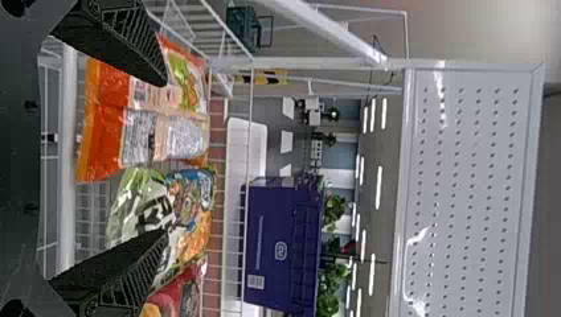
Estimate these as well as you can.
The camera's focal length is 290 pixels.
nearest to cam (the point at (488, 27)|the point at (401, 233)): The point at (401, 233)
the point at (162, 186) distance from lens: 31.4 centimeters
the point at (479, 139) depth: 42.8 centimeters
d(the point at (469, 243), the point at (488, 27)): 205.8 centimeters
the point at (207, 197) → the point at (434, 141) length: 35.6 centimeters
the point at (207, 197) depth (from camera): 42.5 centimeters
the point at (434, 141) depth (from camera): 43.8 centimeters
